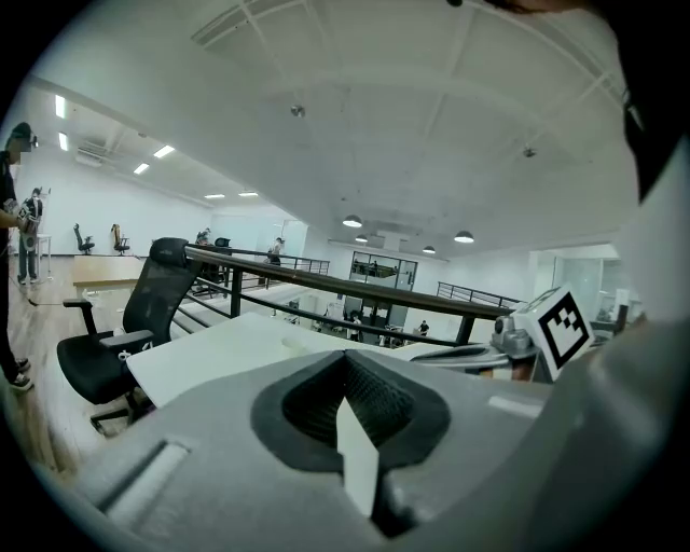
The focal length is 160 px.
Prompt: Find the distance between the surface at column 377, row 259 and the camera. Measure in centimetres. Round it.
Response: 701 cm

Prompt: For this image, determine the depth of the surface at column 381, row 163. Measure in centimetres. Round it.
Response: 312 cm

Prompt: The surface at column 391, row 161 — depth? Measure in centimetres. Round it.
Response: 300 cm

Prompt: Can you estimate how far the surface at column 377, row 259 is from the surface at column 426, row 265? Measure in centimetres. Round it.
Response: 226 cm

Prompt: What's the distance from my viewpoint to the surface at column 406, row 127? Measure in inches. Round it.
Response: 82 in

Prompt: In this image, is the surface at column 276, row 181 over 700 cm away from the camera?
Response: no

